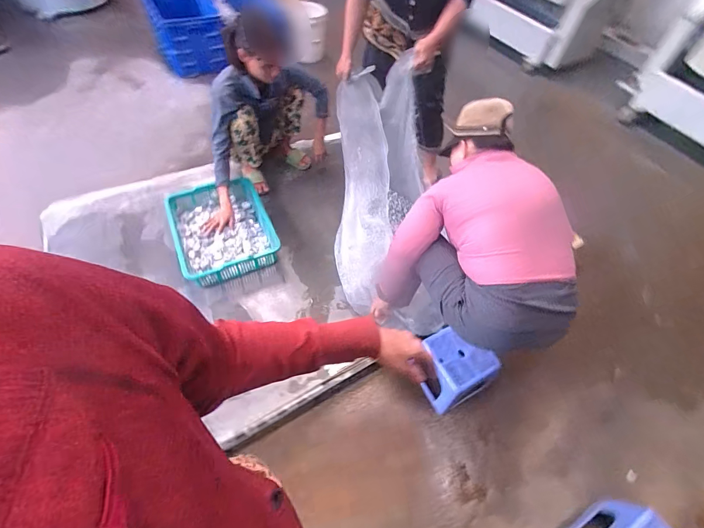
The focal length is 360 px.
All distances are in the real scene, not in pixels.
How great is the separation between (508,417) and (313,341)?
1265 mm

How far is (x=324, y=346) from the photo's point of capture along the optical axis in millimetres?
446

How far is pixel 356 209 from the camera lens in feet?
5.322

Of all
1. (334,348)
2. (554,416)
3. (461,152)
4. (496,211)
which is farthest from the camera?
(554,416)

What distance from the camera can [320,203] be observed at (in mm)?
1839

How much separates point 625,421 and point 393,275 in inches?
44.55

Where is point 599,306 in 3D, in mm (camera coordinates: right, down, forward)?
(1183, 199, 1671)

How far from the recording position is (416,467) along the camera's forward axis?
1273 millimetres

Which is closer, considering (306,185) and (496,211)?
(496,211)

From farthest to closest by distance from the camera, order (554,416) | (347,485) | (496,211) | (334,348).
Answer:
1. (554,416)
2. (347,485)
3. (496,211)
4. (334,348)

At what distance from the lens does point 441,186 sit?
1043 mm

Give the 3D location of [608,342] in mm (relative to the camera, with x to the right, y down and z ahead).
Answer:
(1152, 348, 1568)

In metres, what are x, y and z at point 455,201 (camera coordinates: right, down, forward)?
(0.294, -0.180, 0.999)

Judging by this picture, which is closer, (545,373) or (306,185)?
(545,373)

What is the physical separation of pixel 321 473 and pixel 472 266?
905mm

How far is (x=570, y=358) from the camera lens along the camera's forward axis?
1.500 meters

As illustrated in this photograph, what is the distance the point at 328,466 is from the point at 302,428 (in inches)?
6.18

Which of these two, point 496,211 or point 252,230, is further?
point 252,230

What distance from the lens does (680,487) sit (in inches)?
49.37

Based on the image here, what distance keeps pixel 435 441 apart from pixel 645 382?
977mm

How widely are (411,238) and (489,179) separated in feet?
0.916

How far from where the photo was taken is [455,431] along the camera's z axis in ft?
4.409

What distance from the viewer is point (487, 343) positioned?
1012 millimetres
